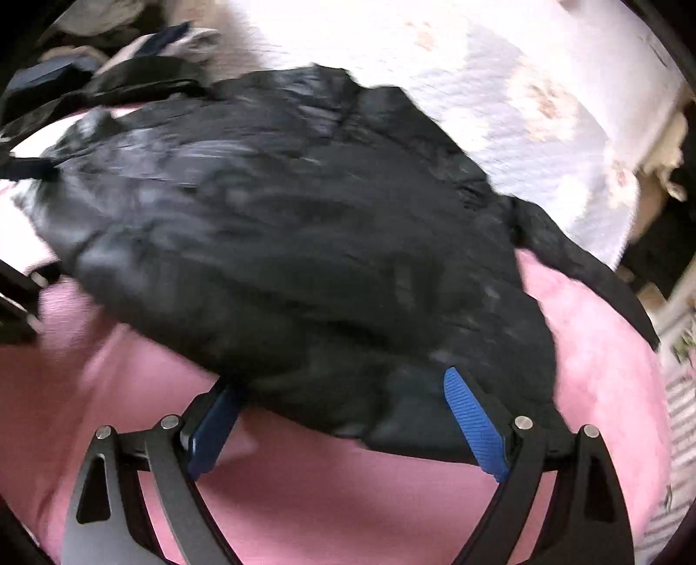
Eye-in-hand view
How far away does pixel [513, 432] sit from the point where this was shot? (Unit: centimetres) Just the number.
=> 6.6
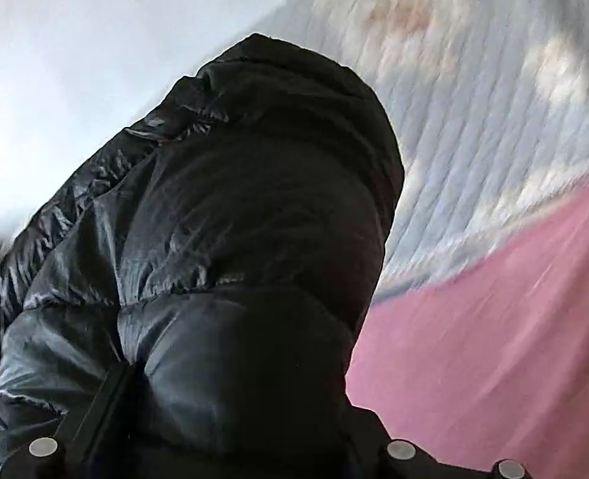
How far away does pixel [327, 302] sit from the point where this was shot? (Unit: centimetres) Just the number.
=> 10.3
